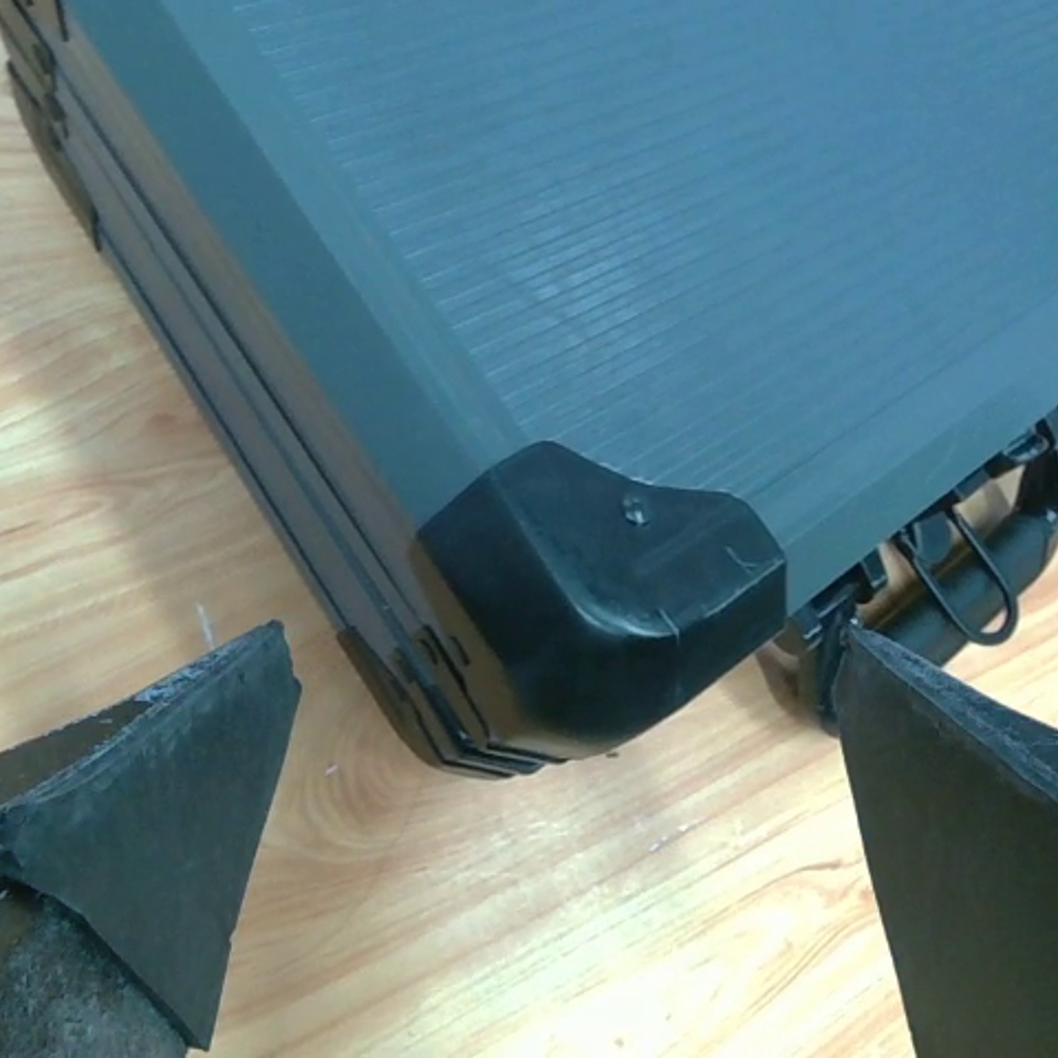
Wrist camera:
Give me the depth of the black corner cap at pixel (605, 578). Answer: 0.151m
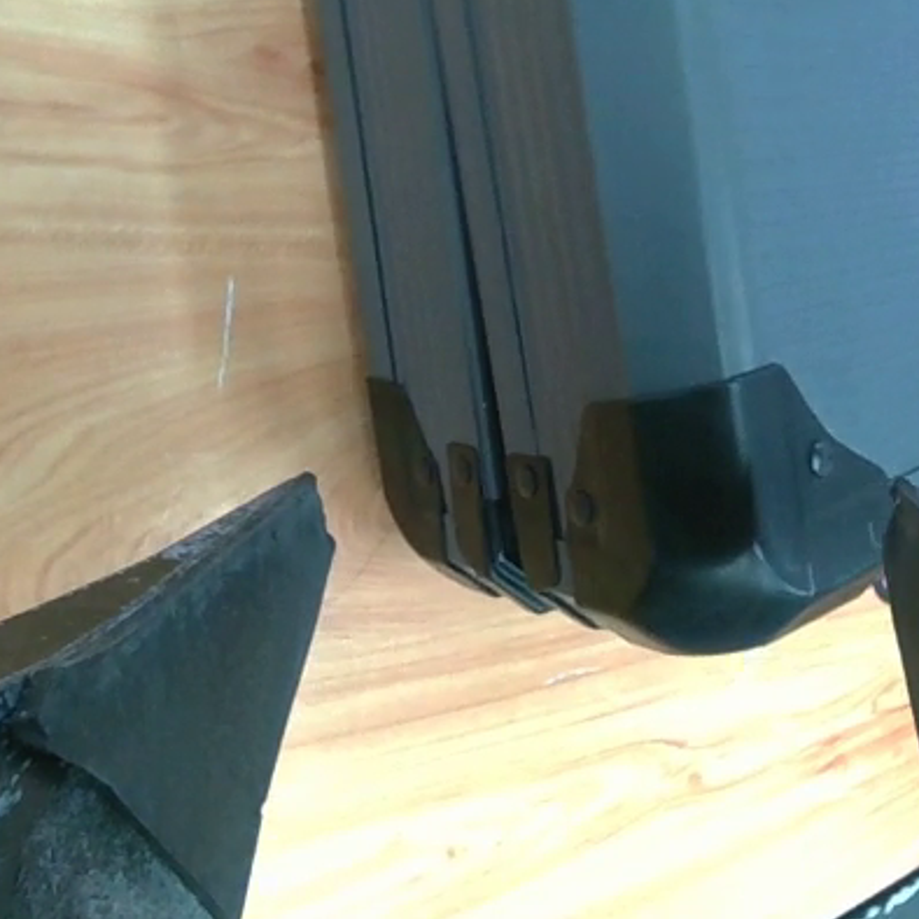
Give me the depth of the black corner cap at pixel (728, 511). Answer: 0.155m
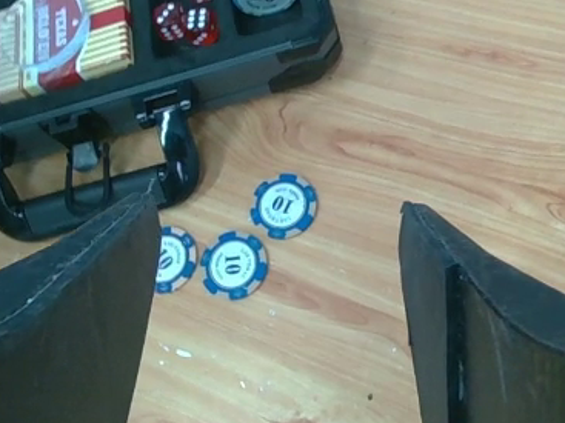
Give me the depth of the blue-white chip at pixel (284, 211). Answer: 0.384m
